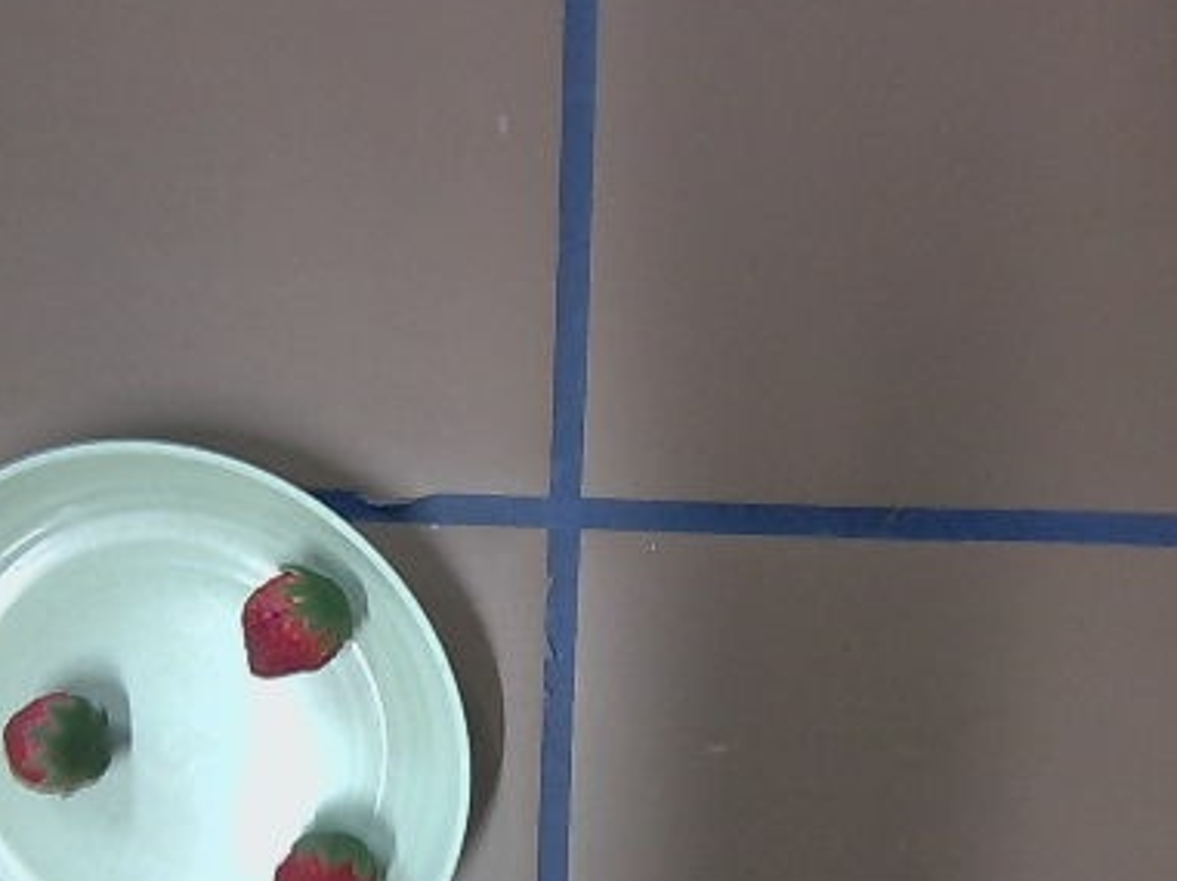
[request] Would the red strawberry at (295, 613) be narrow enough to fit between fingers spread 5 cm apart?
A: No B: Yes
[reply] B: Yes
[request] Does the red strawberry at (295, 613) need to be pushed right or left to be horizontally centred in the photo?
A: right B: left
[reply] A: right
